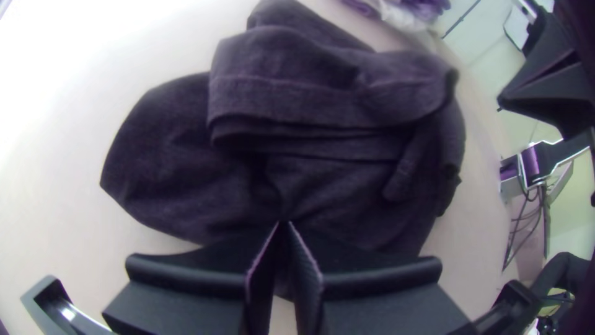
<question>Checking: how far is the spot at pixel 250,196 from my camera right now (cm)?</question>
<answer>roughly 10.7 cm</answer>
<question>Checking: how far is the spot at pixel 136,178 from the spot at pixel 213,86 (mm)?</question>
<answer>roughly 66 mm</answer>
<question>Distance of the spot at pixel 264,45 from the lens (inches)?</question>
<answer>roughly 4.5 in</answer>
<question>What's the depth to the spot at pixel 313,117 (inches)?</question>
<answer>roughly 4.6 in</answer>
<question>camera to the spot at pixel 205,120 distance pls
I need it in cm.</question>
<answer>roughly 10.7 cm</answer>
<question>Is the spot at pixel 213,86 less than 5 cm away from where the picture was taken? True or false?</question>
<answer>false</answer>
